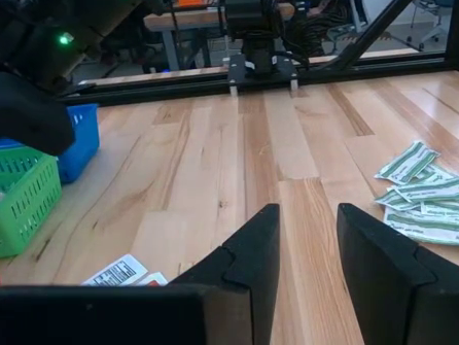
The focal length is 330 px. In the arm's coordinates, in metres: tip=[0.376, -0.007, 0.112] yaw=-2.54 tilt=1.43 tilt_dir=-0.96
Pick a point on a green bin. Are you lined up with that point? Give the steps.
Green bin: at (13, 216)
Going straight down, the gripper lands: below the image
Error right in the image ≈ -0.233 m
Error up in the image ≈ 0.126 m
Image right, in the arm's axes = (cos(yaw), sin(yaw)) = (cos(-2.54), sin(-2.54)) = (-0.824, -0.566)
Image up, in the arm's axes = (-sin(yaw), cos(yaw)) = (0.566, -0.824)
Move = error right · image right + error up · image up = -0.233 · (-0.824, -0.566) + 0.126 · (0.566, -0.824) = (0.263, 0.028) m
Target = tip + move = (0.376, -0.007) + (0.263, 0.028) = (0.639, 0.021) m
Distance to move = √(0.263² + 0.028²) = 0.264 m
Lined up (within 0.02 m)? 0.264 ≥ 0.02, so no
